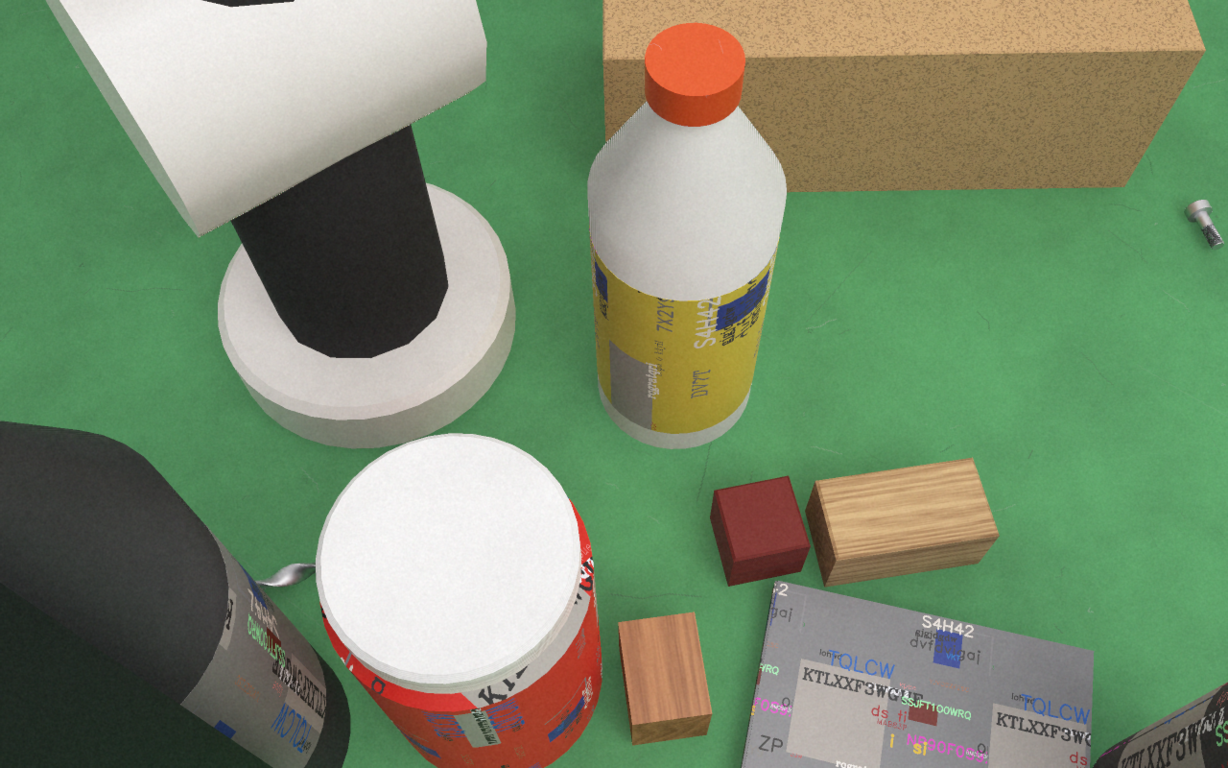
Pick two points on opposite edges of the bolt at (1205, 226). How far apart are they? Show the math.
True size ≈ 2.5 cm
Opposite edges: (1193, 202), (1217, 249)
Size in the image = √((1217 - 1193)² + (249 - 202)²) = 53 px
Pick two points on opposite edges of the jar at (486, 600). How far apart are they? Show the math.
True size ≈ 7.9 cm
Opposite edges: (323, 616), (595, 591)
Size in the image = √((595 - 323)² + (616 - 591)²) = 273 px
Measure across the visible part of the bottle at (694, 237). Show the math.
True size ≈ 6.5 cm
Opposite edges: (590, 219), (776, 252)
Size in the image = √((776 - 590)² + (252 - 219)²) = 189 px
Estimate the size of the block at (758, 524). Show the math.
True size ≈ 4.0 cm
Opposite edges: (750, 482), (769, 577)
Size in the image = √((769 - 750)² + (577 - 482)²) = 97 px
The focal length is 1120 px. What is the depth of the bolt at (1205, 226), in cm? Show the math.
Depth = focal length · true size / size in the image = 1120 · 2.5 / 53 = 52.8 cm
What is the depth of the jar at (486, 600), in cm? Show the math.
Depth = focal length · true size / size in the image = 1120 · 7.9 / 273 = 32.4 cm
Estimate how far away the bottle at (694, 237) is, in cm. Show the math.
Depth = focal length · true size / size in the image = 1120 · 6.5 / 189 = 38.5 cm
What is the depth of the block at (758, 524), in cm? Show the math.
Depth = focal length · true size / size in the image = 1120 · 4.0 / 97 = 46.2 cm
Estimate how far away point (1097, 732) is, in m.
0.427
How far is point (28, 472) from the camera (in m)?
0.237
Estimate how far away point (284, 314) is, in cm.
45.8
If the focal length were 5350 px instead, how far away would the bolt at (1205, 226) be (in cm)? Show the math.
Depth = focal length · true size / size in the image = 5350 · 2.5 / 53 = 252.4 cm
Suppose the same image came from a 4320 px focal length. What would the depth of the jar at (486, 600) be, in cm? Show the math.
Depth = focal length · true size / size in the image = 4320 · 7.9 / 273 = 125.0 cm
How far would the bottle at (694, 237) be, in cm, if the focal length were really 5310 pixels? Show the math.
Depth = focal length · true size / size in the image = 5310 · 6.5 / 189 = 182.6 cm
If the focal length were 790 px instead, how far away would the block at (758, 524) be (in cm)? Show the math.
Depth = focal length · true size / size in the image = 790 · 4.0 / 97 = 32.6 cm
